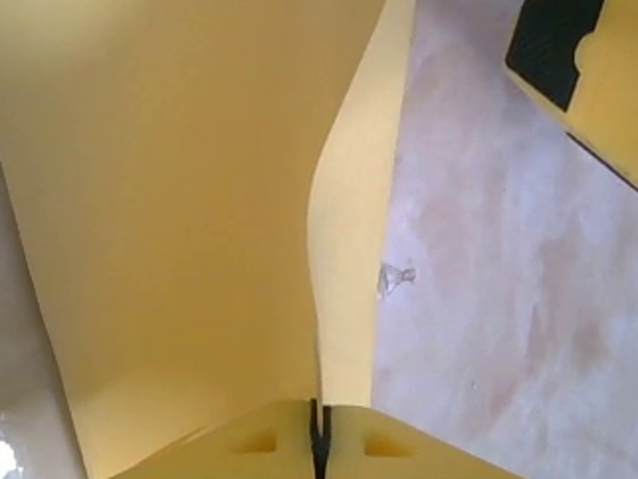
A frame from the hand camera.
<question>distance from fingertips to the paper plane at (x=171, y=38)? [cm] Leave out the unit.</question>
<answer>6.0</answer>
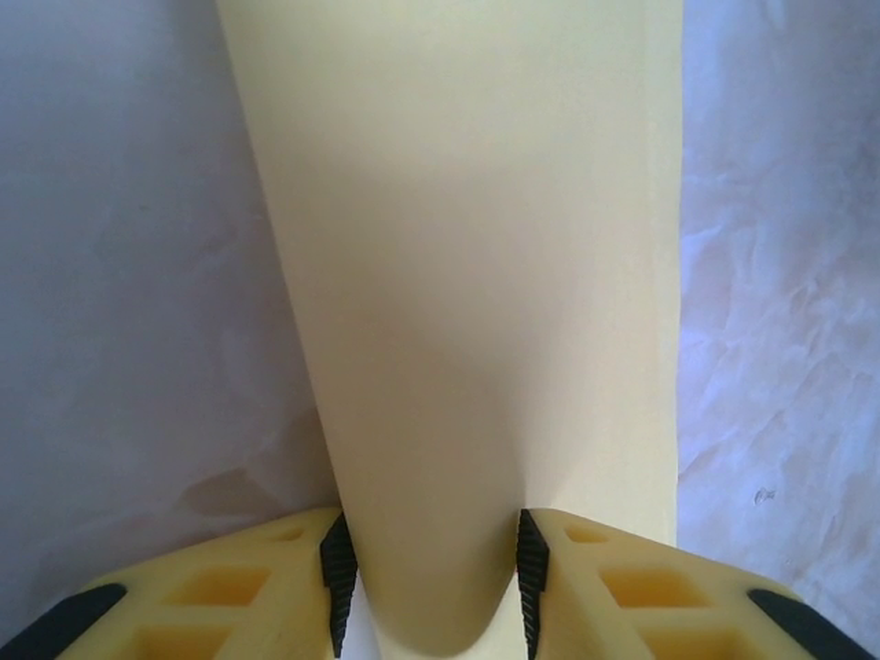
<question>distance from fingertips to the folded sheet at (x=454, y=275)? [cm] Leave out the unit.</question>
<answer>4.5</answer>
